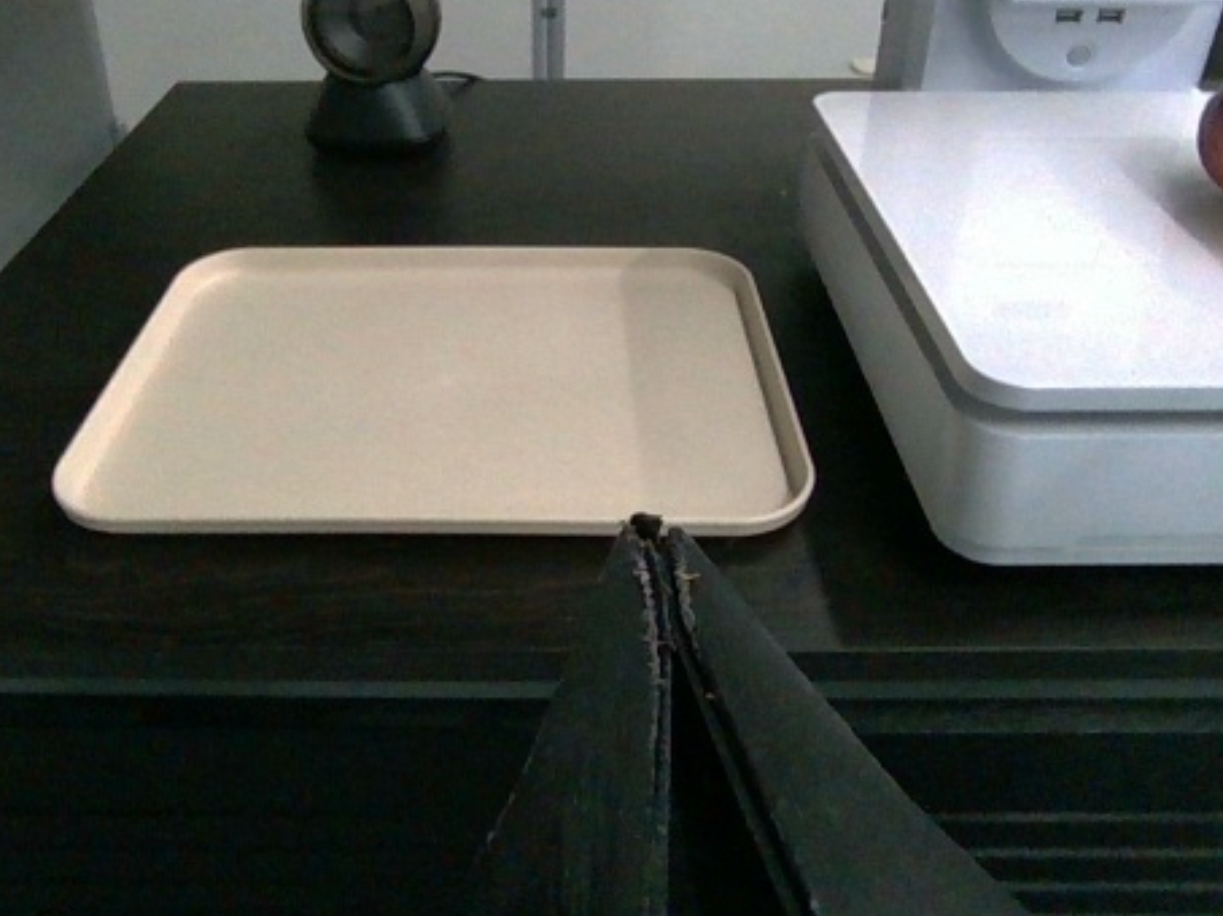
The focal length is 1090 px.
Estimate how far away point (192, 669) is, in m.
0.372
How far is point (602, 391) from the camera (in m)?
0.493
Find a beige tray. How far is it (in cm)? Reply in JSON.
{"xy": [303, 389], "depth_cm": 50.1}
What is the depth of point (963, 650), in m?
0.367
